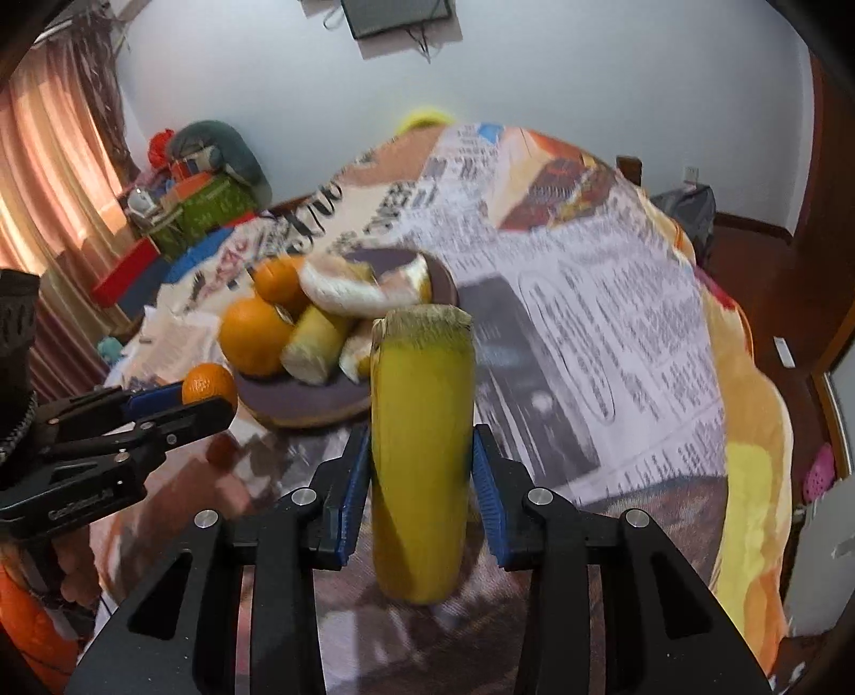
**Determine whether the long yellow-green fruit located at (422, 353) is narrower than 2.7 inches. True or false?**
True

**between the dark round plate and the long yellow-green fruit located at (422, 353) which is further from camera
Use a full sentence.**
Depth comparison of the dark round plate and the long yellow-green fruit located at (422, 353): the farther is the dark round plate.

